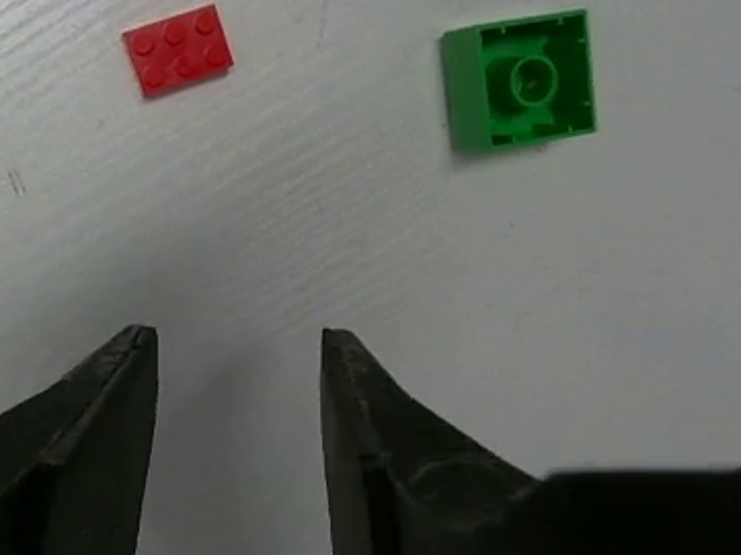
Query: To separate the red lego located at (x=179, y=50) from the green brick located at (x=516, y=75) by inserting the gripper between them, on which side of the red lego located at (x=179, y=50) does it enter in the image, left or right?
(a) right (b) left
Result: a
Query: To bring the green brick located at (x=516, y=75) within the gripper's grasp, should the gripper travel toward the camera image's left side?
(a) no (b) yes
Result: a
